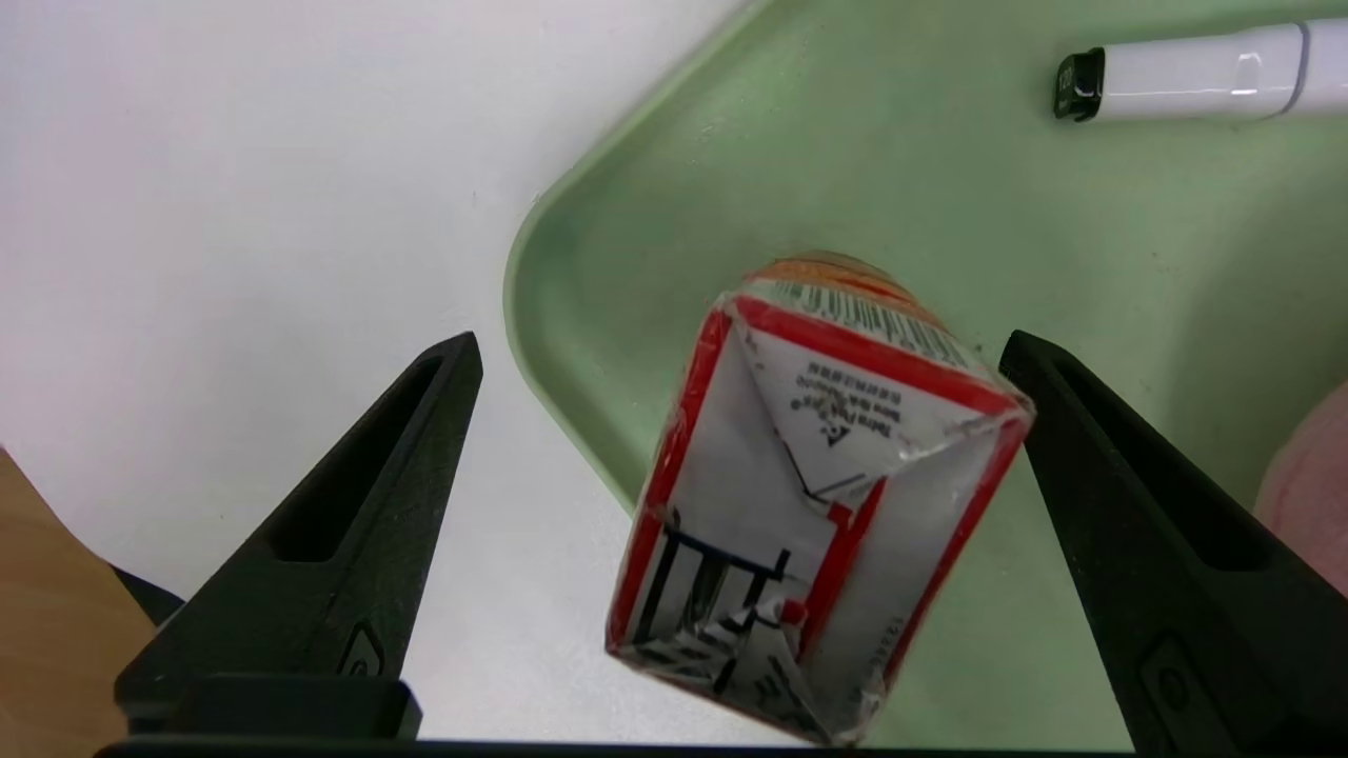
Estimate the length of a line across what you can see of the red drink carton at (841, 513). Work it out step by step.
Physical size ≈ 3.3 cm
Edges: (667, 422), (950, 570)
Size in pixels = √((950 - 667)² + (570 - 422)²) = 319 px
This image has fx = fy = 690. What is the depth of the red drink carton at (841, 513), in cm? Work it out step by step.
Distance = focal length · physical size / size in pixels = 690 · 3.3 / 319 = 7.1 cm
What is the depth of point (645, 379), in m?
0.169
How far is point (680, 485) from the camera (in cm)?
7.5
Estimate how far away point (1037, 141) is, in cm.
14.5
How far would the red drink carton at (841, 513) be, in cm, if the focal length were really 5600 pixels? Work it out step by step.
Distance = focal length · physical size / size in pixels = 5600 · 3.3 / 319 = 57.9 cm
